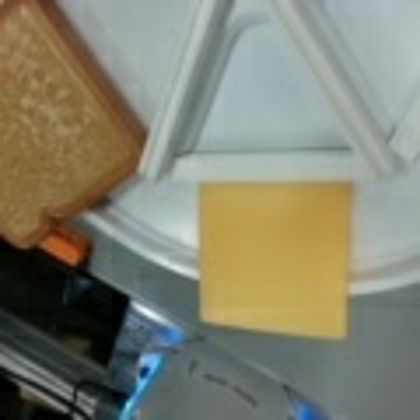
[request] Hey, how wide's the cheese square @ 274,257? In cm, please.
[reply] Close to 6.2 centimeters.
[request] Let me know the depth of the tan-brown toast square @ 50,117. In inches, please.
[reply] Estimated at 8.6 inches.
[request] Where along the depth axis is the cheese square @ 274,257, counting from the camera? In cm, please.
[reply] About 21.5 centimeters.
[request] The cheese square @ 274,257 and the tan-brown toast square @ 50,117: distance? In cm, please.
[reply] Somewhere around 10.8 centimeters.
